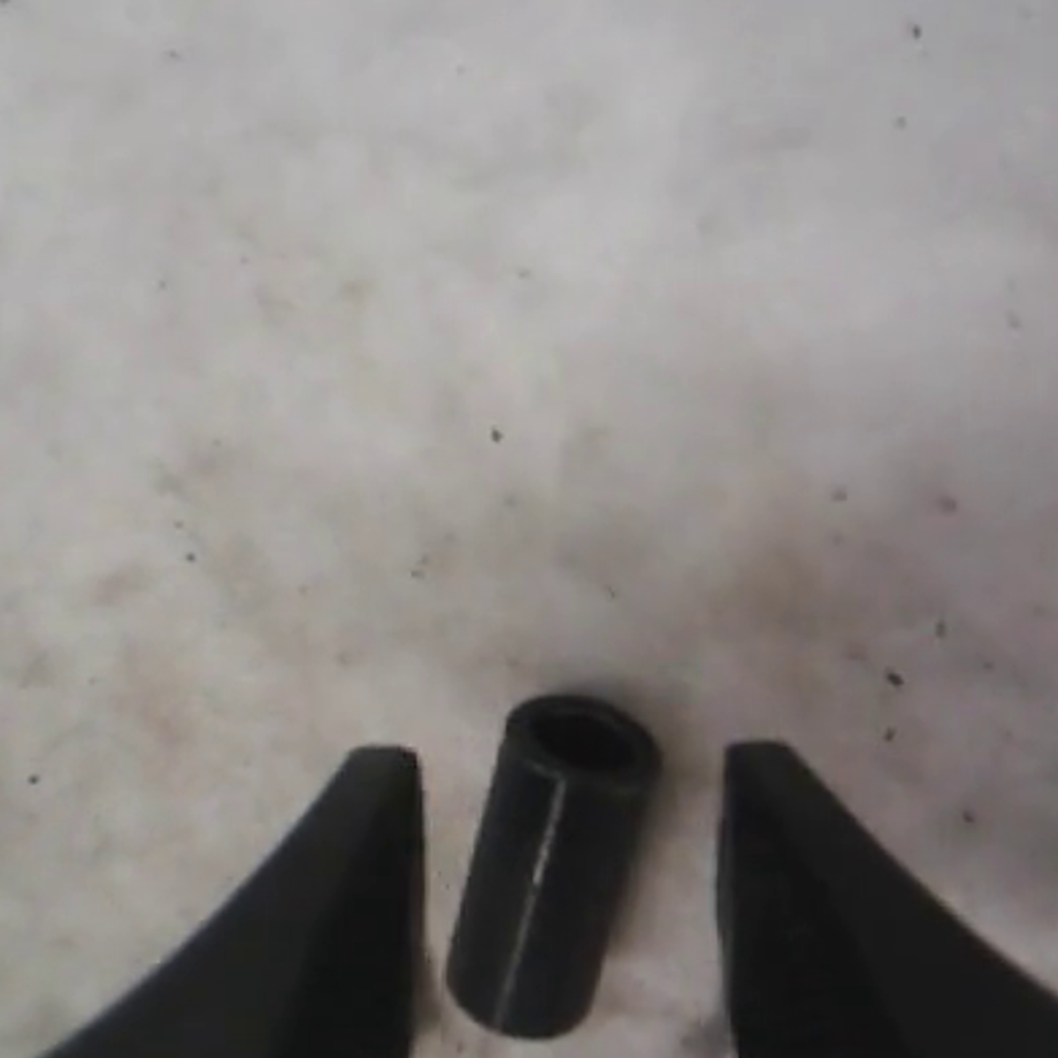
how long the short black sleeve in real life
In inches, please. Format: JSON Answer: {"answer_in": 1.5}
Judging by the image, how wide do you think the short black sleeve is? In inches, please. Format: JSON Answer: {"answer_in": 0.7}
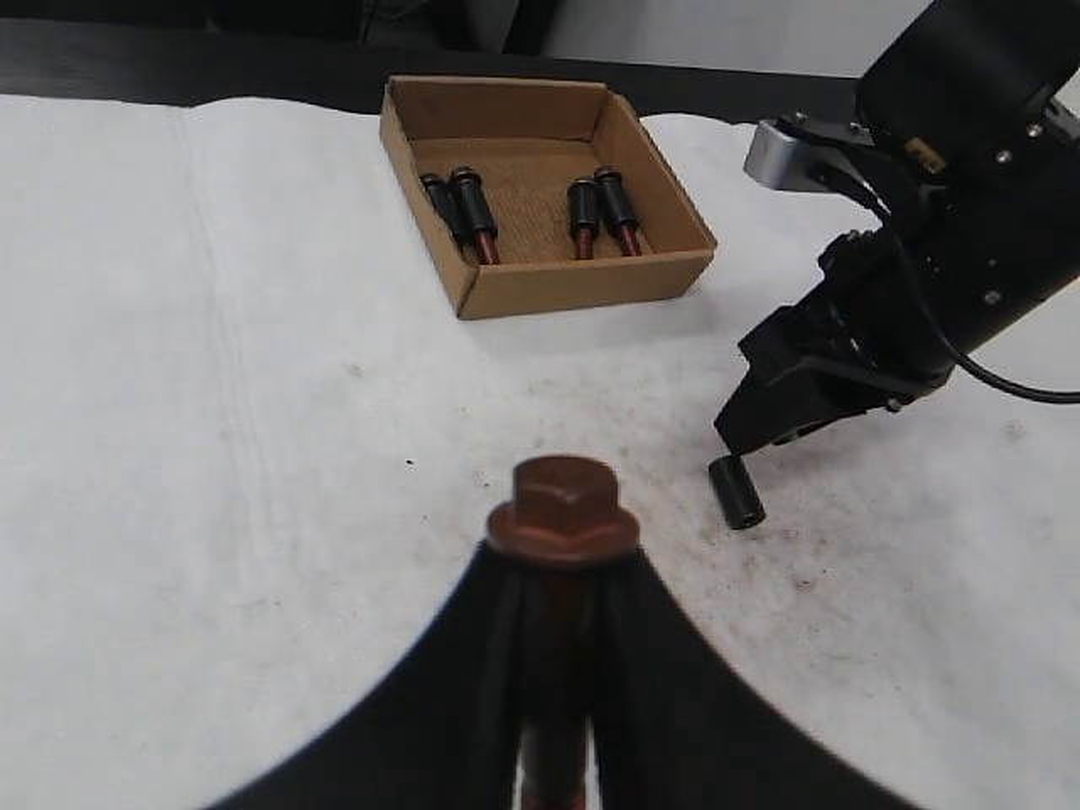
Judging by the image, how wide do you think the box is? In inches, please. Format: JSON Answer: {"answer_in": 6.6}
